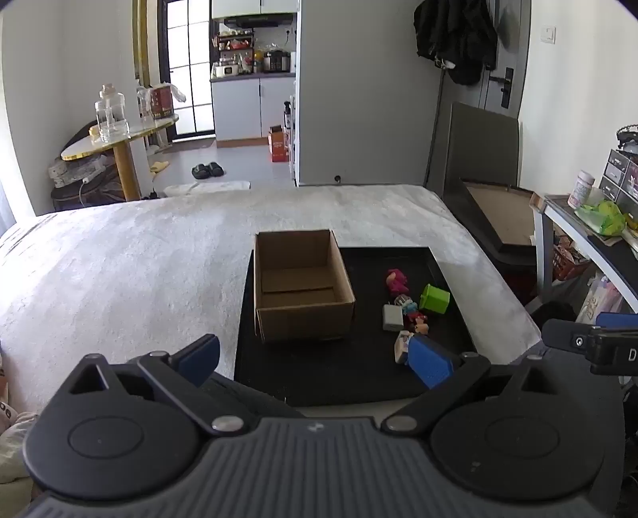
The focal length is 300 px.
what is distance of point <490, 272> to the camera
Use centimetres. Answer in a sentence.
Point <490, 272> lies at roughly 63.3 cm from the camera.
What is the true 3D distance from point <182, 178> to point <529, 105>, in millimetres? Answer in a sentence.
Point <529, 105> lies at a distance from point <182, 178> of about 2366 mm.
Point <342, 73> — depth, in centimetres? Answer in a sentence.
Point <342, 73> has a depth from the camera of 147.4 cm.
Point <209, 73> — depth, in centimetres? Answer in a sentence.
Point <209, 73> has a depth from the camera of 259.2 cm.
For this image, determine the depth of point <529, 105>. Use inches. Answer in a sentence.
The camera is separated from point <529, 105> by 33.9 in.
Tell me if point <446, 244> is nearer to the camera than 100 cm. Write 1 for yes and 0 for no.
1
